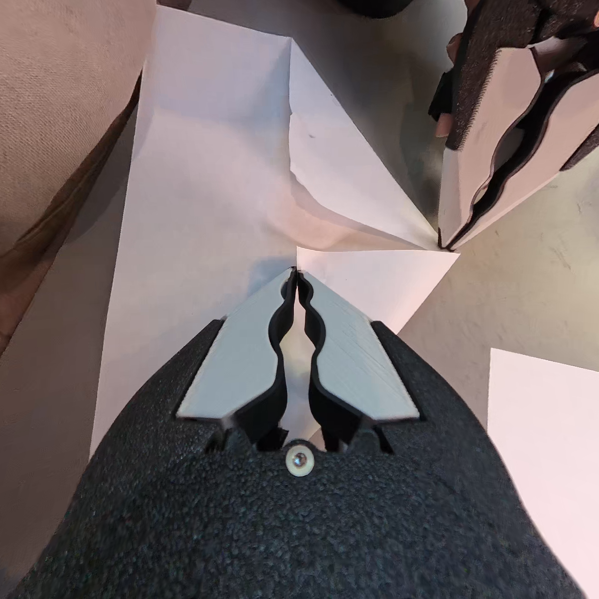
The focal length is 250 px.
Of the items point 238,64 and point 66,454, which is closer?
point 66,454

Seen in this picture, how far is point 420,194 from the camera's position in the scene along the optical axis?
187 mm

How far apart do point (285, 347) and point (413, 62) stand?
24.8cm

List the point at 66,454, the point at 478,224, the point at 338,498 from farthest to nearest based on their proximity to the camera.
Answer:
the point at 478,224 > the point at 66,454 > the point at 338,498

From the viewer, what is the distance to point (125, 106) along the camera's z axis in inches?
5.28

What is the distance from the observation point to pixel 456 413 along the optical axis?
65mm

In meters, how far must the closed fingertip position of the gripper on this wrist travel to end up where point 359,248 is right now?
0.048

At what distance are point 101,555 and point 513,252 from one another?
0.888 feet

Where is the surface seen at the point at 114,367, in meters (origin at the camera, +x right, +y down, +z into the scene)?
(-0.093, 0.034, 0.126)

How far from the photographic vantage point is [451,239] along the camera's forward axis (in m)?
0.174

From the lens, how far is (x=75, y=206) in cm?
13.2

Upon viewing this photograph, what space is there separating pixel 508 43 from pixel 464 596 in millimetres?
186

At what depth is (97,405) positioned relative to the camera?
0.401 feet

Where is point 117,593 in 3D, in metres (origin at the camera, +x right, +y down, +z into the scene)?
(-0.027, 0.044, 0.037)

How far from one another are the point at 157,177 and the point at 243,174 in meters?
0.049

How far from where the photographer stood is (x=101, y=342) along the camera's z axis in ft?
0.413

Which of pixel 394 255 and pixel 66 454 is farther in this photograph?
pixel 394 255

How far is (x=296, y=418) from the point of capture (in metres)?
0.144

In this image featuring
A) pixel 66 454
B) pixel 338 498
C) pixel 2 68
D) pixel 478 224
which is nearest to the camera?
pixel 338 498

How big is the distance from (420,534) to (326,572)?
1.7 cm

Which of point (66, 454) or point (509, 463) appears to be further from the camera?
point (509, 463)

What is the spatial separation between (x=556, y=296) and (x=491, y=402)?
11.0 centimetres

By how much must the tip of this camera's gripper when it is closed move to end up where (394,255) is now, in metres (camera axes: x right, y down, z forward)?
(0.066, -0.017, 0.022)

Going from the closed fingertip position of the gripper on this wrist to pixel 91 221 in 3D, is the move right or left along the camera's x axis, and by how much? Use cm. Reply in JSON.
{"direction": "left", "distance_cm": 10.9}

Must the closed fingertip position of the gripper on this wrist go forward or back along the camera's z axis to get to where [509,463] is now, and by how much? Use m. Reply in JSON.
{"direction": "forward", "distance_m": 0.021}

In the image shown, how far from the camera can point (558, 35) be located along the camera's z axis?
4.48 inches

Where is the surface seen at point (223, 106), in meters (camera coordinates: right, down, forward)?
(-0.048, -0.122, 0.159)
